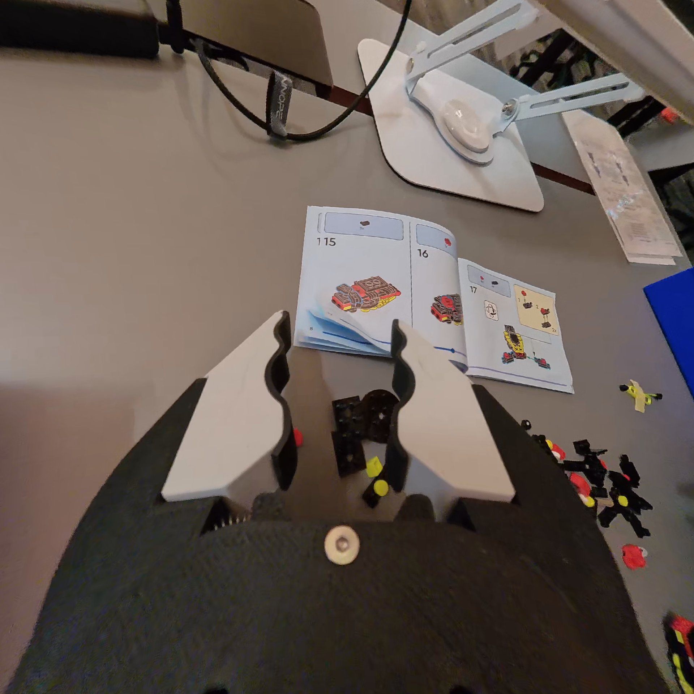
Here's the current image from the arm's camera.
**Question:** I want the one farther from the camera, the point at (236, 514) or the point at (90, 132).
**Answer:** point at (90, 132)

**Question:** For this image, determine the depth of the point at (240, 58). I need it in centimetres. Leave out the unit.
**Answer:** 21.6

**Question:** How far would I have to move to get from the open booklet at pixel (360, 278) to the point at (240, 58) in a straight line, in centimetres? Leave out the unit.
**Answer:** 19.2

